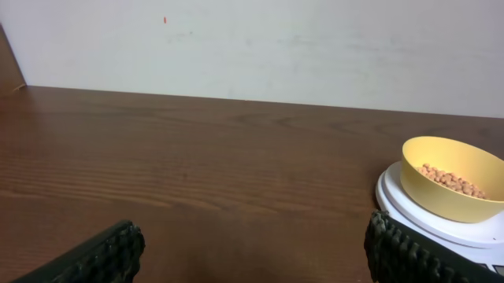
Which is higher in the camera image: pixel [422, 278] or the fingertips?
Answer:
The fingertips are higher in the camera image.
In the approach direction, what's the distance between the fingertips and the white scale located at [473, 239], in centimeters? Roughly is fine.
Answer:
12 cm from the fingertips.
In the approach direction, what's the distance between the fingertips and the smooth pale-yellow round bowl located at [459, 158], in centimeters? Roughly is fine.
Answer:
22 cm from the fingertips.
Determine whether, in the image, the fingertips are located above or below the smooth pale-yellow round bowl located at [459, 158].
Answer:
In the image, the fingertips are below the smooth pale-yellow round bowl located at [459, 158].
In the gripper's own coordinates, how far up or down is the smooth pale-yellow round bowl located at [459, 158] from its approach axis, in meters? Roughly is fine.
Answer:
The up/down move of the end effector in its own frame that lines it up with the smooth pale-yellow round bowl located at [459, 158] is 0.09 m down.
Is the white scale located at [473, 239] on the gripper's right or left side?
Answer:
From what I can see, right.
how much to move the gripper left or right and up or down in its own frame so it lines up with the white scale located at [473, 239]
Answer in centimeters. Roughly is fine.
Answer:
The in-plane displacement from the gripper axis to the white scale located at [473, 239] amounts to 22 cm to the right and 13 cm down.
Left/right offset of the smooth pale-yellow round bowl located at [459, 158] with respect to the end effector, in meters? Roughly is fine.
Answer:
Roughly 0.27 m to the right for the smooth pale-yellow round bowl located at [459, 158].
